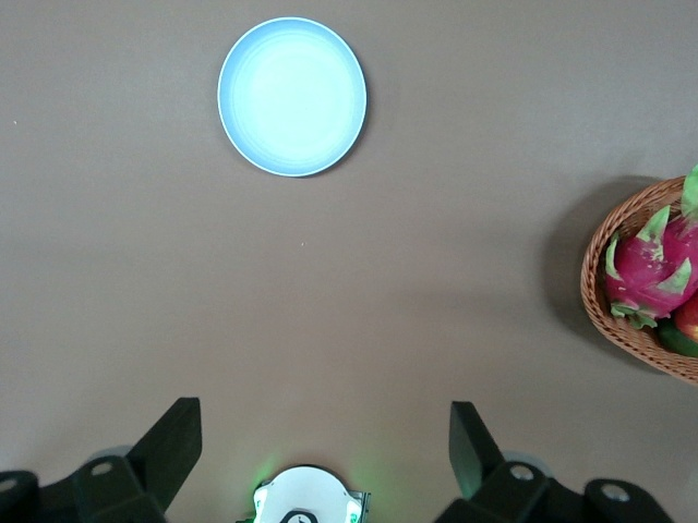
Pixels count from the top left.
Q1. What's the distance to the surface at column 408, row 173 from the camera position, in mm?
A1. 595 millimetres

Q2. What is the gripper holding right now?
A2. Nothing, the gripper is empty.

Q3. what depth is the blue plate at column 292, row 96 at
Report lengths in mm.
A3. 570 millimetres

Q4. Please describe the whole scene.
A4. A light blue round plate sits on a plain greyish surface, with a wicker basket of produce, including a pink dragon fruit, partly in view at the right. Two black gripper fingers reach in from the bottom edge, with a rounded white device showing a green glow between them.

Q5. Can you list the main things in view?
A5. Plate, wicker basket, fruit, white device, black gripper fingers.

Q6. distance the surface at column 635, row 101 and the surface at column 101, row 109
Report lengths in mm.
A6. 732 millimetres

Q7. Of the two, the surface at column 377, row 28 and the surface at column 25, row 444, which is closest to the camera?
A7. the surface at column 377, row 28

